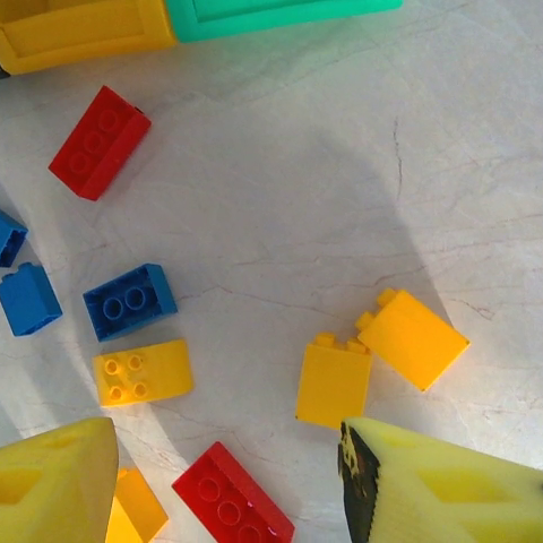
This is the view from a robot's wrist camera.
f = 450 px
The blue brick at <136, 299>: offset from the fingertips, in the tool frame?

Left: 5.2 centimetres / down: 5.9 centimetres / forward: 16.5 centimetres

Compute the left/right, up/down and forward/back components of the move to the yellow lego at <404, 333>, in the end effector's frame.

Right: 8.4 centimetres / down: 4.4 centimetres / forward: 10.5 centimetres

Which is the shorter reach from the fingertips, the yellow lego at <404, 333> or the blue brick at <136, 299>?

The yellow lego

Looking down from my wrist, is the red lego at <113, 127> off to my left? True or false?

True

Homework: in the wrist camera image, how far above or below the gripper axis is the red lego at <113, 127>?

Up: 3.3 centimetres

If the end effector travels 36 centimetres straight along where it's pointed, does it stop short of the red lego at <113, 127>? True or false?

False

